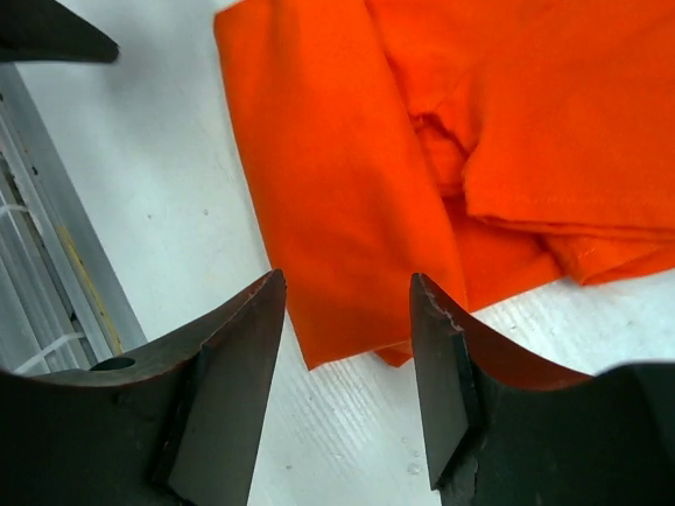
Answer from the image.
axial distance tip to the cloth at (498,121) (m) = 0.117
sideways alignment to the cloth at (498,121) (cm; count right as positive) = 7.6
